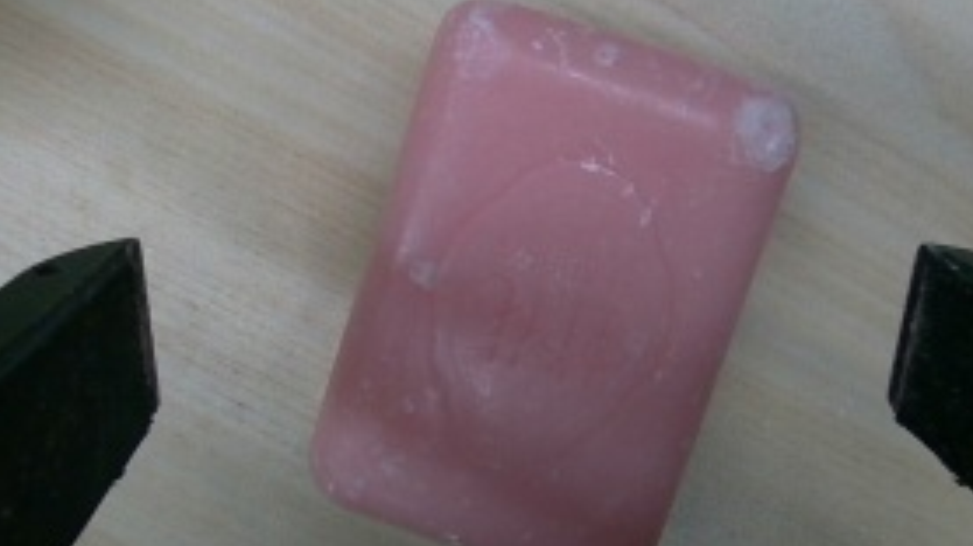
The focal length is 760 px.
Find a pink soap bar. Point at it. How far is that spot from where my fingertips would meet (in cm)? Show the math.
Where the fingertips would meet: at (510, 260), depth: about 11.2 cm
Pink soap bar: at (596, 155), depth: about 10.0 cm
Forward = object depth - fingertip depth = 10.0 - 11.2 = -1.2 cm
Right of the fingertips: about 1.0 cm
Down from the fingertips: about -1.5 cm
Distance = sqrt(forward^2 + right^2 + down^2) = sqrt((-1.2)^2 + 1.0^2 + (-1.5)^2) = 2.2 cm
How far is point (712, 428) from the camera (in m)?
0.132
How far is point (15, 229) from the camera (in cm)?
13.6
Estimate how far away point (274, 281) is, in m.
0.134
